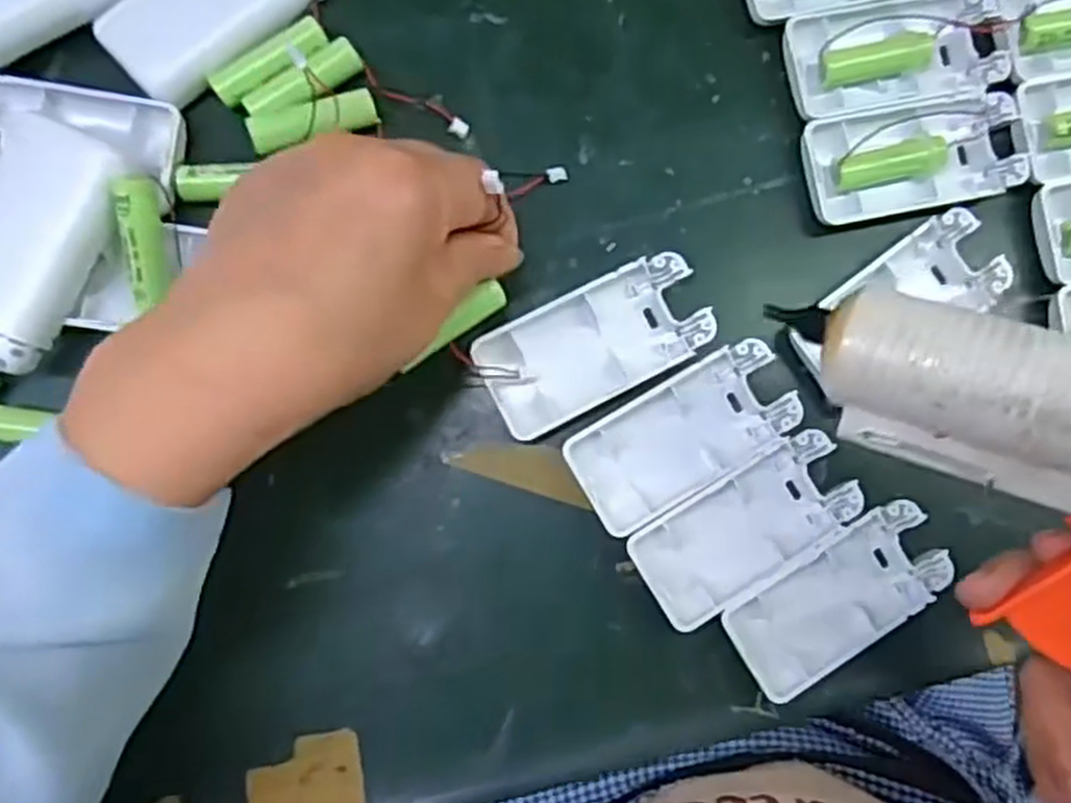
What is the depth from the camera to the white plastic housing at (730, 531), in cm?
34.4
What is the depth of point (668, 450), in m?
0.338
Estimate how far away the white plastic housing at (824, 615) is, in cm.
34.6
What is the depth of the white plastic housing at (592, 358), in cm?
34.2
